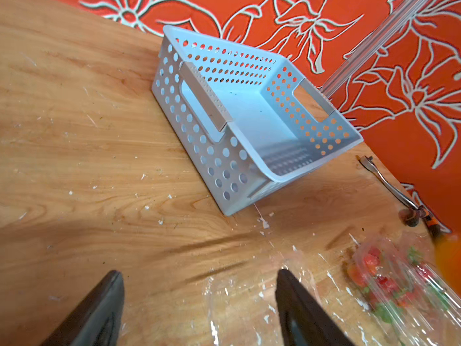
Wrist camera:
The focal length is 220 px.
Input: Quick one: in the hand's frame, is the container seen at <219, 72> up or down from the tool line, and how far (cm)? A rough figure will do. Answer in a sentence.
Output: It's 4 cm up.
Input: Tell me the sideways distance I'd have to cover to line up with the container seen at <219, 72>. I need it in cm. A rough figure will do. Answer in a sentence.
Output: It comes to 3 cm to the right.
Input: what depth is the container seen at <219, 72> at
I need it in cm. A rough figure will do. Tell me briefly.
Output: 36 cm, roughly.
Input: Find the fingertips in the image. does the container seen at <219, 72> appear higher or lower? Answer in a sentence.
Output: The container seen at <219, 72> is higher in the image.
